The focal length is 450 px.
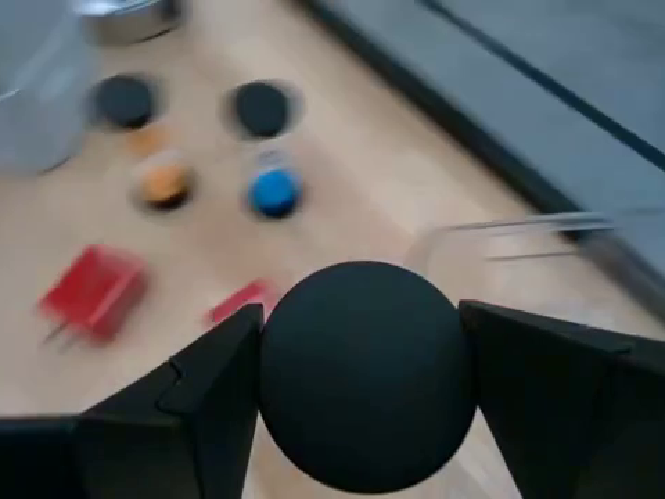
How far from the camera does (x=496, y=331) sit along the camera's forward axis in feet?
0.28

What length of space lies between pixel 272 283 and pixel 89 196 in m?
0.17

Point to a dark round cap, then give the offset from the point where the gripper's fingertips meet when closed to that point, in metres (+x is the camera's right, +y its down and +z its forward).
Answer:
(359,374), offset (-0.003, 0.006, -0.020)

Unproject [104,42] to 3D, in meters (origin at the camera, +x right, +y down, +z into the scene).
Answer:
(-0.236, -0.214, 0.458)

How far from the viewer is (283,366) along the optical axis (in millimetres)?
90

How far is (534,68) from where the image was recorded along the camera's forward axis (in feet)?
5.76

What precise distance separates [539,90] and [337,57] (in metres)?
1.51

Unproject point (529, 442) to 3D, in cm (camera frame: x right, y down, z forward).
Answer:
(3.3, 3.3, 7.6)

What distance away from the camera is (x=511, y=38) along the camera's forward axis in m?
1.85

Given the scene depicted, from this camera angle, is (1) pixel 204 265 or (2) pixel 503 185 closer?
(1) pixel 204 265

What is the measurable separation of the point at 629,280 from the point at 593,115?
157.4 centimetres

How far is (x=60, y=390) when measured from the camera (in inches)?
11.26

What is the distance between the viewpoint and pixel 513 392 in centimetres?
8.1

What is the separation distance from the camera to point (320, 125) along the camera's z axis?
0.41 metres

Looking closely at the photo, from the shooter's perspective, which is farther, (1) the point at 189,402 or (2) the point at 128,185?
(2) the point at 128,185

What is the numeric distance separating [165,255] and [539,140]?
153.6cm

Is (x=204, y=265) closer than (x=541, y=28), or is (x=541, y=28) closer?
(x=204, y=265)

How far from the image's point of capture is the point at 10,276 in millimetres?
324
